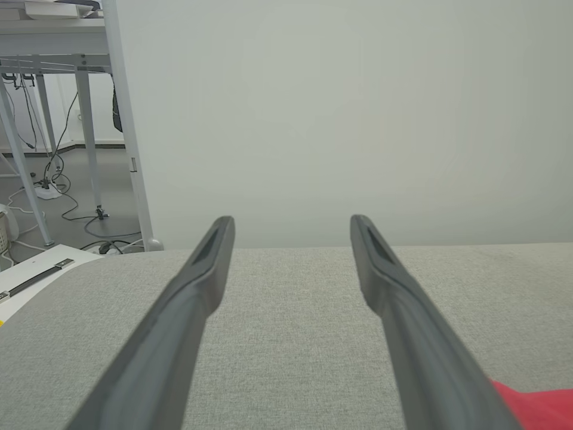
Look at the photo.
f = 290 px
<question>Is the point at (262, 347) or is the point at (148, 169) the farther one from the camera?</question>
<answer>The point at (148, 169), it's more distant.</answer>
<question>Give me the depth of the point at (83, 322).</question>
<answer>It's about 31.7 cm away.</answer>
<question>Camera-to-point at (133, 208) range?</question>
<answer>It's 139.2 cm away.</answer>
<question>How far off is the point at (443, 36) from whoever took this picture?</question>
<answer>The camera is 54.9 cm from the point at (443, 36).</answer>
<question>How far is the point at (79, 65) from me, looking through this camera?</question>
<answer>108.7 cm from the camera.</answer>
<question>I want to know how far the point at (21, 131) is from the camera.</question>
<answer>Maybe 188.1 cm.</answer>
